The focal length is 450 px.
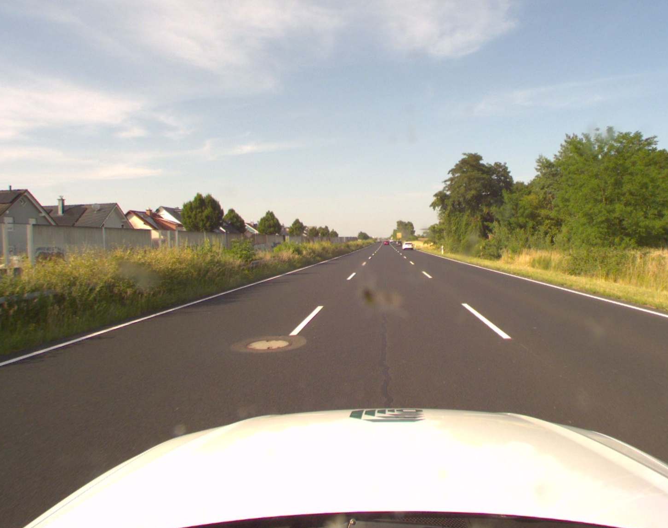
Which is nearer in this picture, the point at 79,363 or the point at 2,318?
the point at 79,363

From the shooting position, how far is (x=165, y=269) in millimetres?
12835

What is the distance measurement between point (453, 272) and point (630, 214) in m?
15.6

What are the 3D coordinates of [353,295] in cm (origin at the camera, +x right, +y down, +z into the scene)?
(64, 90, 1297)

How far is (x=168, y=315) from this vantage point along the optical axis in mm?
10366

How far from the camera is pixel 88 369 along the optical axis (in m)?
5.98

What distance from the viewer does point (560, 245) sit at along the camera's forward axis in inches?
1449

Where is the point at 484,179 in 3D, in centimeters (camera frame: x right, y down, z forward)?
(1714, -938, 4830)

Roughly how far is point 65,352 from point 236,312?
12.5 feet

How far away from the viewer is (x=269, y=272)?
2251cm

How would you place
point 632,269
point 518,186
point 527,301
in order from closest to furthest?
point 527,301 → point 632,269 → point 518,186

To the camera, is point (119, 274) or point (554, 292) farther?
point (554, 292)

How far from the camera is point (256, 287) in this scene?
1643cm

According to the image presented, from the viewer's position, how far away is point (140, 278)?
1146cm

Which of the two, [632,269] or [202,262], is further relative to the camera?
[632,269]

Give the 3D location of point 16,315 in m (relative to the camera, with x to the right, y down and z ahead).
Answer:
(-5.53, 0.87, 8.59)

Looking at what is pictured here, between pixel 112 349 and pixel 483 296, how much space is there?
28.6 feet

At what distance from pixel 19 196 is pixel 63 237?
1514cm

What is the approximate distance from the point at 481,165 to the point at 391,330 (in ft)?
152

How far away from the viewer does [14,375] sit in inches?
233

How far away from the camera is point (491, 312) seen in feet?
30.5

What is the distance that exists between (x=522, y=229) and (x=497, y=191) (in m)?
9.81

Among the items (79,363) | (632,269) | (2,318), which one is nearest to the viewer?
(79,363)
